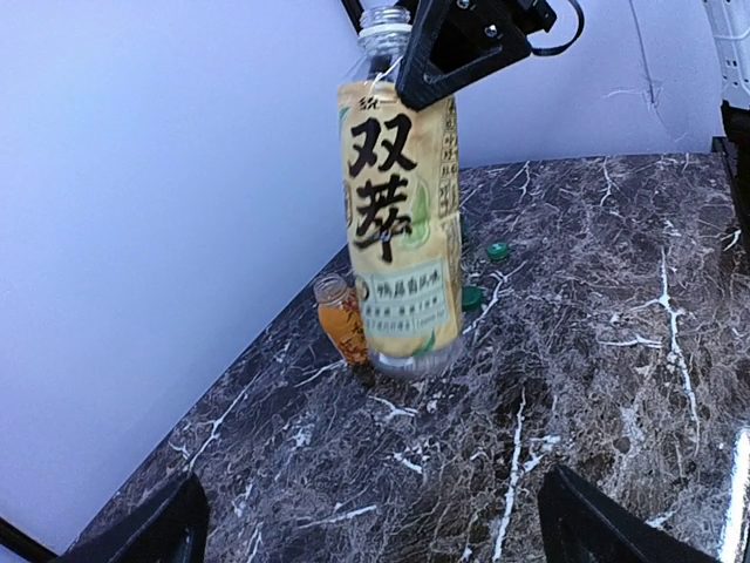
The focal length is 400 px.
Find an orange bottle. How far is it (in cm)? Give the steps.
Location: (340, 317)
Edges: (330, 274), (351, 363)
Span in pixels = √((351 - 330)² + (363 - 274)²) = 91 px
True span ≈ 11.7 cm
Depth = focal length · true span / span in pixels = 400 · 11.7 / 91 = 51.4 cm
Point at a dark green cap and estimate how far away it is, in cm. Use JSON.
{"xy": [498, 251], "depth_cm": 56.6}
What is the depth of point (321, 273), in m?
0.775
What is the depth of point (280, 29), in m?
0.705
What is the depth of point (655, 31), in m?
0.510
